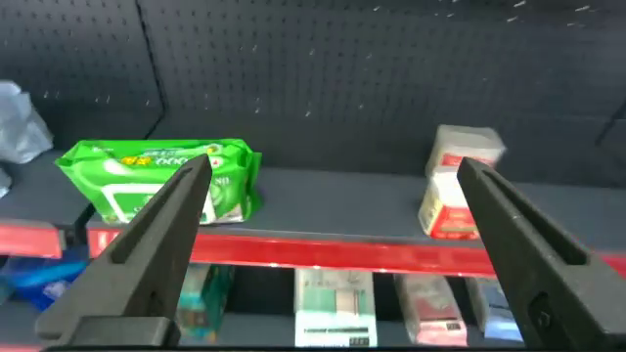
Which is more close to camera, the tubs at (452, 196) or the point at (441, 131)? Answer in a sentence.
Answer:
The tubs at (452, 196) are closer.
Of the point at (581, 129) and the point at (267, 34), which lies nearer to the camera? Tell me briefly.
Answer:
The point at (267, 34), by the look of it.
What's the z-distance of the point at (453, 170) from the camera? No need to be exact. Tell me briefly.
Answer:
Estimated at 42 cm.
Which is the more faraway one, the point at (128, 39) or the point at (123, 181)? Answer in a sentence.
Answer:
It's the point at (128, 39).
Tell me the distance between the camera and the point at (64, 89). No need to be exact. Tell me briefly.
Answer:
Estimated at 64 cm.
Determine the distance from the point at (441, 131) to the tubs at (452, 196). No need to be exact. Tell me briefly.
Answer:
Approximately 14 cm.
